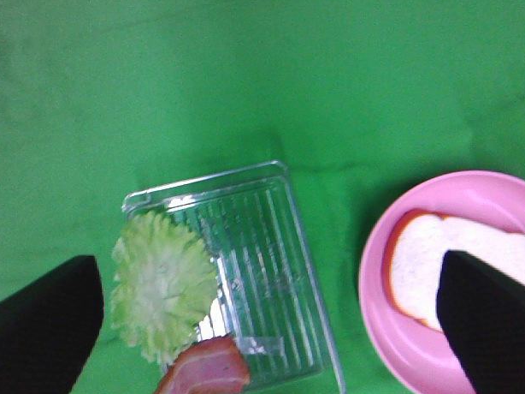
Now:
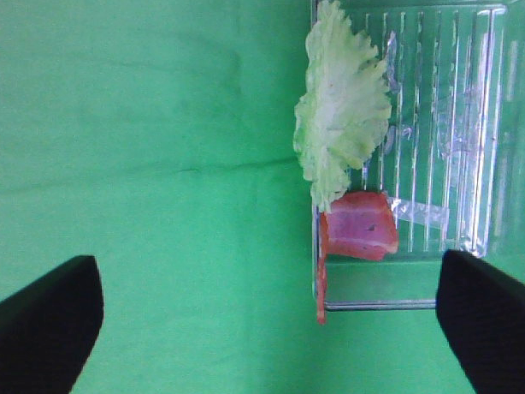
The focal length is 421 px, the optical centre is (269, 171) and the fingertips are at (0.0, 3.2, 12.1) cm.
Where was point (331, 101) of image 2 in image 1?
[163, 277]
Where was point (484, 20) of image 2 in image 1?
[264, 197]
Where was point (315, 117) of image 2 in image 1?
[136, 297]
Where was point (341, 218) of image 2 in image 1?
[202, 364]
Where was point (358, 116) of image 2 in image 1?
[192, 281]
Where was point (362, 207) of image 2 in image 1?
[216, 351]
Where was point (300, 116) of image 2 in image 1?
[115, 303]
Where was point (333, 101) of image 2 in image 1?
[165, 277]
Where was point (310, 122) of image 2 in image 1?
[130, 303]
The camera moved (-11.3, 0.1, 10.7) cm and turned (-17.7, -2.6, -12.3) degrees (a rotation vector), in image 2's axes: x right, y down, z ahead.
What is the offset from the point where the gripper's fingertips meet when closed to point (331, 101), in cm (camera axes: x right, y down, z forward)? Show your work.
In image 1: (163, 277)
Lens distortion: small
Corrected for the turn = (163, 277) rotated by (17.7, 2.6, 12.3) degrees = (179, 123)
Disparity in x = 179 - 331 = -152 px
Pixels from centre = 179 - 269 = -90 px
Depth = (focal length · move right - pixels from centre · move ahead) / disparity = (421 · (-11.3) - (-90) · 10.7) / (-152) = (-4757.3 - (-963)) / (-152) = -3794.3 / (-152) = 25.0 cm
Right of the camera = (x - centre x) · depth / focal length = (331 - 269) · 25.0 / 421 = 3.7 cm
Down from the camera = (y - centre y) · depth / focal length = (101 - 171) · 25.0 / 421 = -4.2 cm
Offset = (right, down, depth) - fingertips = (3.7, -4.2, 25.0) - (0.0, 3.2, 12.1) = (3.7, -7.4, 12.9) cm
Between the fingers? no
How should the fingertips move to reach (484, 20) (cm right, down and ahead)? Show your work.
In image 1: (264, 197)
Lens distortion: small
Corrected for the turn = (264, 197) rotated by (17.7, 2.6, 12.3) degrees = (292, 66)
Disparity in x = 292 - 484 = -192 px
Pixels from centre = 292 - 269 = 23 px
Depth = (focal length · move right - pixels from centre · move ahead) / disparity = (421 · (-11.3) - 23 · 10.7) / (-192) = (-4757.3 - 246.1) / (-192) = -5003.4 / (-192) = 26.1 cm
Right of the camera = (x - centre x) · depth / focal length = (484 - 269) · 26.1 / 421 = 13.3 cm
Down from the camera = (y - centre y) · depth / focal length = (20 - 171) · 26.1 / 421 = -9.4 cm
Offset = (right, down, depth) - fingertips = (13.3, -9.4, 26.1) - (0.0, 3.2, 12.1) = (13.3, -12.6, 14.0) cm
Between the fingers? no
